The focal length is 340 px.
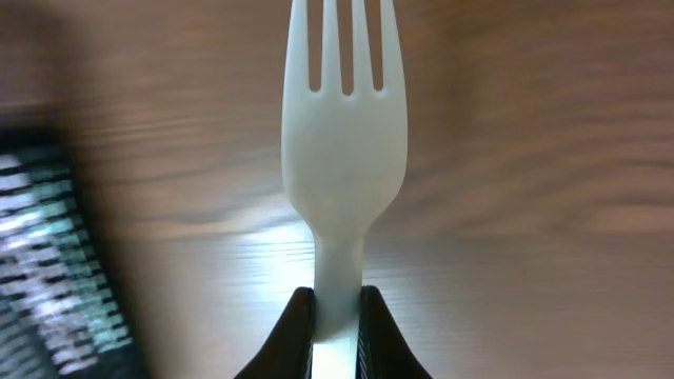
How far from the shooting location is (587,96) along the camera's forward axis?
0.607ft

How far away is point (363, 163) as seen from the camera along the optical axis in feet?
0.30

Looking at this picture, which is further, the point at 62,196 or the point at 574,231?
the point at 62,196

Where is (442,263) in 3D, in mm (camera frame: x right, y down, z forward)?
(74, 51, 231)

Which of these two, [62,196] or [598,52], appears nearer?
[598,52]

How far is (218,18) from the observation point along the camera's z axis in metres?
0.20

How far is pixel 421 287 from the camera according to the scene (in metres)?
0.24

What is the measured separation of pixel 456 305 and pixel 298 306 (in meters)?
0.19

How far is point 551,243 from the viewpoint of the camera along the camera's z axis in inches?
8.44

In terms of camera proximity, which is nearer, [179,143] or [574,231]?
[574,231]

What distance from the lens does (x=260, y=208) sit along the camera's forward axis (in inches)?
9.48

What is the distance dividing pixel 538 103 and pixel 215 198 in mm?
214

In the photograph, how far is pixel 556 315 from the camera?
23.0cm

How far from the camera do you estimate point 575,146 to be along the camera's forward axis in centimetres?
19.4

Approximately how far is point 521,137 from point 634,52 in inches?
2.58

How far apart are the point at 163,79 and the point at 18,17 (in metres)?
0.11

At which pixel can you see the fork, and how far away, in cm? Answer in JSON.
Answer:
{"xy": [344, 137], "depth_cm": 9.2}

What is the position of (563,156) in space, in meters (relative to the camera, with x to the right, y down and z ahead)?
(0.134, -0.018, 0.197)
